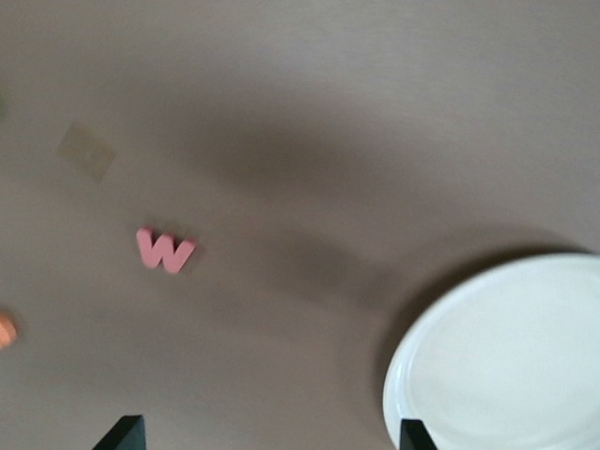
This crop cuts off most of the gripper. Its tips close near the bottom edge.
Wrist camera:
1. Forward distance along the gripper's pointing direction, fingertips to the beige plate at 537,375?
12.9 cm
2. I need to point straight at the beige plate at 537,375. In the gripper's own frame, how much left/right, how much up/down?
right: 17.3 cm, down: 2.8 cm
